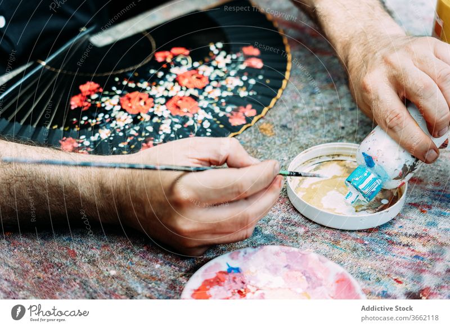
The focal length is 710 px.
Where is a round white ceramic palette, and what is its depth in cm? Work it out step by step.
Pixel: (272, 276)
Endpoints: (191, 277), (358, 284)
Size in the image = √((358 - 191)² + (284 - 277)²) = 167 px
Physical size ≈ 13.5 cm
Distance = focal length × physical size / size in the image = 710 × 13.5 / 167 = 57.4 cm
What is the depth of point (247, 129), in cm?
71.8
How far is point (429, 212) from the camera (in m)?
0.629
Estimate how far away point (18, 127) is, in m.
0.714
